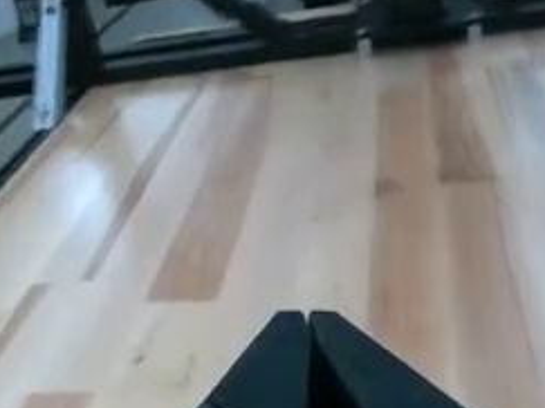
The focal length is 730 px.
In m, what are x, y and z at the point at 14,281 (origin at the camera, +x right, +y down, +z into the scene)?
(-0.185, 0.056, 0.506)

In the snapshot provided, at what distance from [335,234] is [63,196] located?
25.9 cm

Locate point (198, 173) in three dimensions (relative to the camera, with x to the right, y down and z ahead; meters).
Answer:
(-0.063, -0.025, 0.606)

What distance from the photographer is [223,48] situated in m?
0.849

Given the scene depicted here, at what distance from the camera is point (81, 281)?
49.1cm

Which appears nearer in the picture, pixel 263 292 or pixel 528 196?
pixel 263 292

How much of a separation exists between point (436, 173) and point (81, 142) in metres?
0.363

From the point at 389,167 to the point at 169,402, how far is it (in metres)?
0.268

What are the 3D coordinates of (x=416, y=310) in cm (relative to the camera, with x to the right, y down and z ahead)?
(7.9, 5.9, 40.2)

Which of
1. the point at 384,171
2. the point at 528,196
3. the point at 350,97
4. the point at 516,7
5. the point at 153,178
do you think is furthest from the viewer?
the point at 516,7

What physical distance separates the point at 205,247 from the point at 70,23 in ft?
1.487

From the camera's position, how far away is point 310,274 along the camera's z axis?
0.449 m

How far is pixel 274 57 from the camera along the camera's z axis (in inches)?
32.44

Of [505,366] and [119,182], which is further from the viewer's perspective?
[119,182]

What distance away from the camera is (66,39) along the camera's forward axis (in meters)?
0.835

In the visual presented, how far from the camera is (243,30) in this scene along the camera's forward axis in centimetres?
86.9

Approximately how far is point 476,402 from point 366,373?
0.276m

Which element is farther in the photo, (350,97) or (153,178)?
(350,97)

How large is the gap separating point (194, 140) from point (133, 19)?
1.635 feet

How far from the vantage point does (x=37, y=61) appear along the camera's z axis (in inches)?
34.97

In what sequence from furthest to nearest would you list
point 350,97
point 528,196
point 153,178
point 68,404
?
point 350,97
point 153,178
point 528,196
point 68,404

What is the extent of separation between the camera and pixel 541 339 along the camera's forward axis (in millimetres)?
364

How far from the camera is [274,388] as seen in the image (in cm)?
7.7
